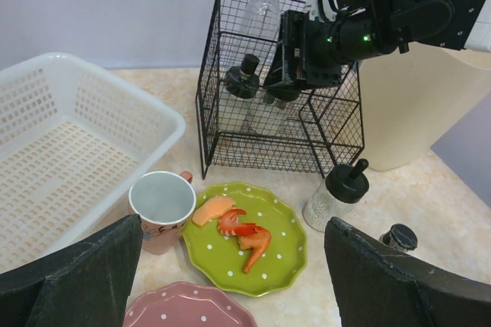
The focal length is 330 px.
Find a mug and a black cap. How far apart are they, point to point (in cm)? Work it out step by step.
Mug: pixel (163, 201), depth ≈ 45.4 cm
Black cap: pixel (346, 182), depth ≈ 49.2 cm
Offset across the image ≈ 26.8 cm
Depth offset = 49.2 − 45.4 = 3.8 cm
Total distance = √(offset across the image² + depth offset²) = √(26.8² + 3.8²) = 27.1 cm
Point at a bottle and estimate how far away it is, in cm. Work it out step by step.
Location: (241, 83)
Edges: (221, 86), (252, 98)
Span in pixels = √((252 − 221)² + (98 − 86)²) = 33 px
Physical span ≈ 5.5 cm
Distance = focal length × physical span / span in pixels = 330 × 5.5 / 33 = 55.0 cm
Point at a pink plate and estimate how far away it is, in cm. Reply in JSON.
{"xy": [187, 309], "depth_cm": 41.6}
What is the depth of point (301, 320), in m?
0.454
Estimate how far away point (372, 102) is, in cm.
63.7
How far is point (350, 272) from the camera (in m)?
0.115
